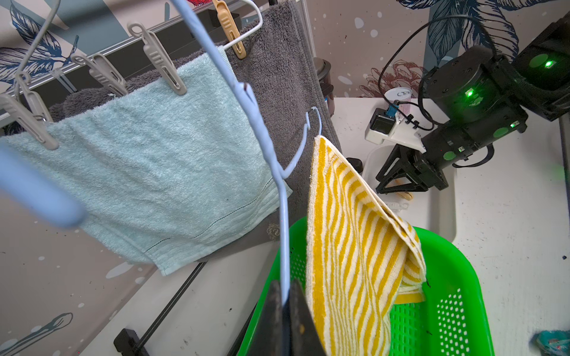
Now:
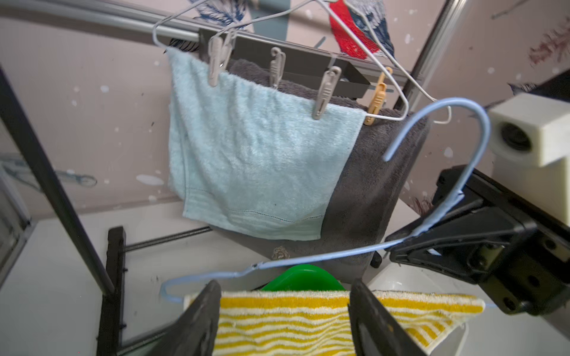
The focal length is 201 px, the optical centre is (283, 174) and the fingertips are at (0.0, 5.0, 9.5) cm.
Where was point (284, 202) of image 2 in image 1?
[232, 191]
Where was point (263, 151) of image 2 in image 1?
[167, 166]
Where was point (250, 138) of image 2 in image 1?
[143, 165]
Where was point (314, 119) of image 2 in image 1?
[182, 95]
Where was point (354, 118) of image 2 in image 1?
[215, 61]
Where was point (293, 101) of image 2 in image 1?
[142, 95]
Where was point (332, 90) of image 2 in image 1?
[161, 50]
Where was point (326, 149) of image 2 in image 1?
[220, 113]
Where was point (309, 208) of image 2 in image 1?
[255, 178]
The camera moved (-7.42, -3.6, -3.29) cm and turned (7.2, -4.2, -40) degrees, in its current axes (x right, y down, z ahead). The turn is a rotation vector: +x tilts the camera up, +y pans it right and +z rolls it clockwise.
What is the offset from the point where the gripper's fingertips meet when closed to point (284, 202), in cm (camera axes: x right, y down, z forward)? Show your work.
Same point in image 1: (232, 191)
Lens distortion: small
With the camera's turn undone = (232, 191) rotated by (-7.2, 4.2, 40) degrees = (239, 182)
Shift in x = 239 - 284 = -45 px
Pixels from centre = 239 - 283 = -44 px
Depth = (focal length · move right - pixels from centre · move ahead) / shift = (201 · (-7.42) - (-44) · (-3.29)) / (-45) = (-1491.42 - 144.76) / (-45) = -1636.18 / (-45) = 36.4 cm
Right of the camera ≈ 0.1 cm
Down from the camera ≈ 4.8 cm
Offset = (right, down, depth) - fingertips = (0.1, 4.8, 36.4) - (0.0, 5.0, 9.5) = (0.1, -0.2, 26.9) cm
If I closed now, would that point be between the fingertips? no
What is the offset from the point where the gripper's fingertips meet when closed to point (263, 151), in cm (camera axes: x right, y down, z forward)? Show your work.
Same point in image 1: (167, 166)
Lens distortion: small
With the camera's turn undone = (167, 166) rotated by (-7.2, 4.2, 40) degrees = (209, 125)
Shift in x = 209 - 263 = -54 px
Pixels from centre = 209 - 283 = -74 px
Depth = (focal length · move right - pixels from centre · move ahead) / shift = (201 · (-7.42) - (-74) · (-3.29)) / (-54) = (-1491.42 - 243.46) / (-54) = -1734.88 / (-54) = 32.1 cm
Right of the camera ≈ -3.3 cm
Down from the camera ≈ -3.4 cm
Offset = (right, down, depth) - fingertips = (-3.3, -3.4, 32.1) - (0.0, 5.0, 9.5) = (-3.3, -8.4, 22.6) cm
If I closed now, would that point be between the fingertips? no
